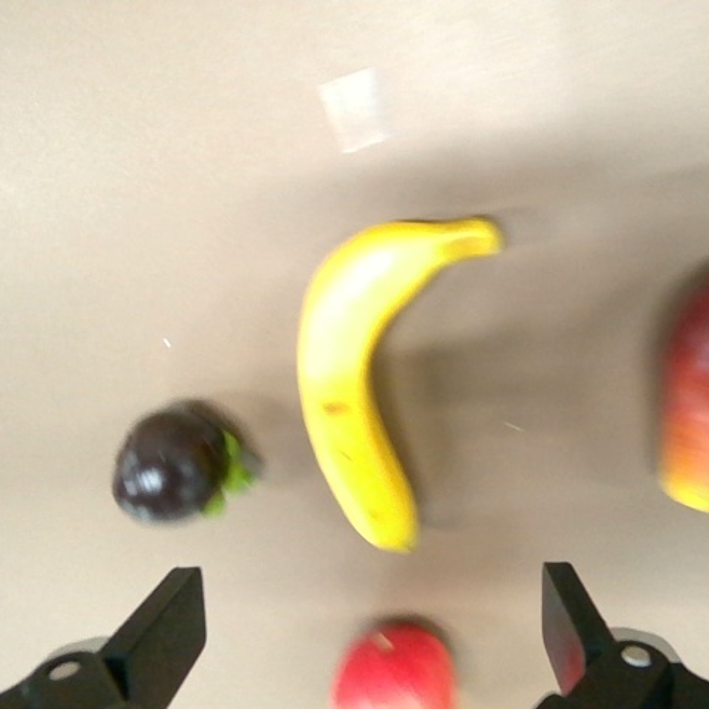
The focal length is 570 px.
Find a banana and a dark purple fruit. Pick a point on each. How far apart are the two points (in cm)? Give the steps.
Banana: at (380, 269), depth: about 24.7 cm
Dark purple fruit: at (173, 461), depth: about 29.0 cm
Offset across the image: about 14.1 cm
Depth offset = 29.0 - 24.7 = 4.3 cm
Total distance = sqrt(offset across the image^2 + depth offset^2) = sqrt(14.1^2 + 4.3^2) = 14.7 cm
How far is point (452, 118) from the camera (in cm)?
24.7
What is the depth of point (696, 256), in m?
0.255
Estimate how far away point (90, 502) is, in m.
0.374
